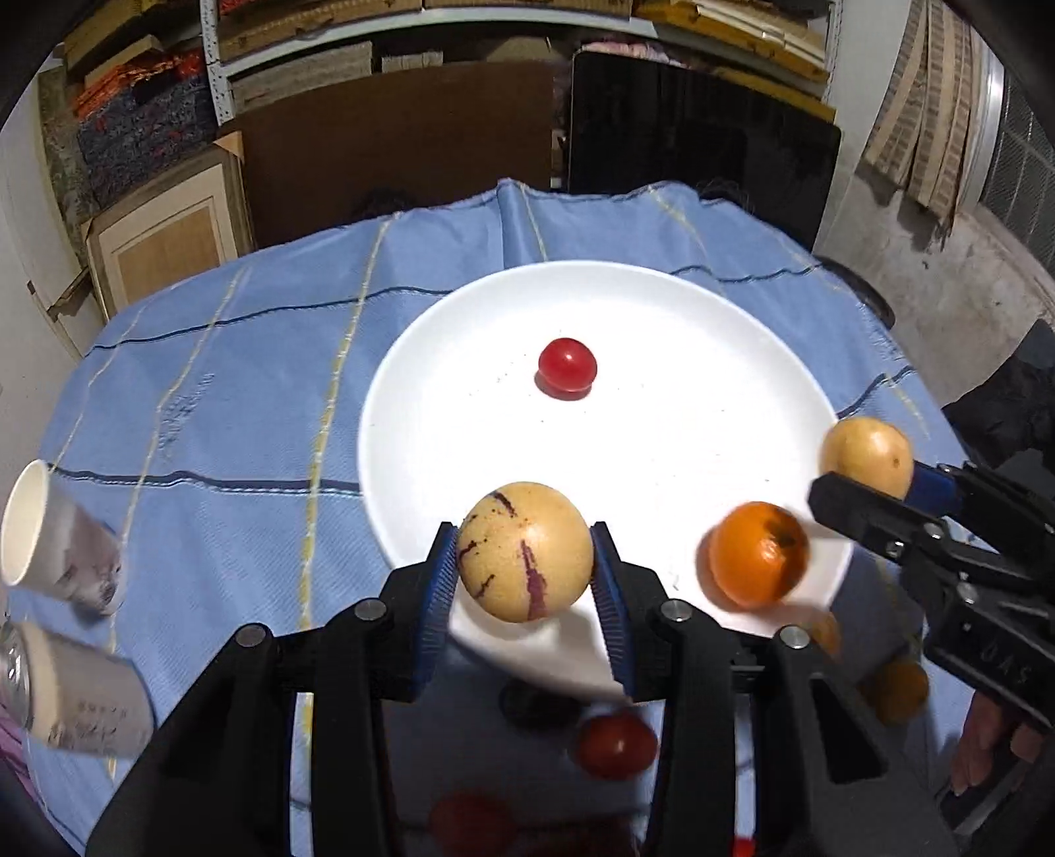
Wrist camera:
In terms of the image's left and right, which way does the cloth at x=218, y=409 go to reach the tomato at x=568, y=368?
right
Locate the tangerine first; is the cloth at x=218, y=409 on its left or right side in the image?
left
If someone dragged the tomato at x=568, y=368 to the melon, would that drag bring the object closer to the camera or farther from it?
closer
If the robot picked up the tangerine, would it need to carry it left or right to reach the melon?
left
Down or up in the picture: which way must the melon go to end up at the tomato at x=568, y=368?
up
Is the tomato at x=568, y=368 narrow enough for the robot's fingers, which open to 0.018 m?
no
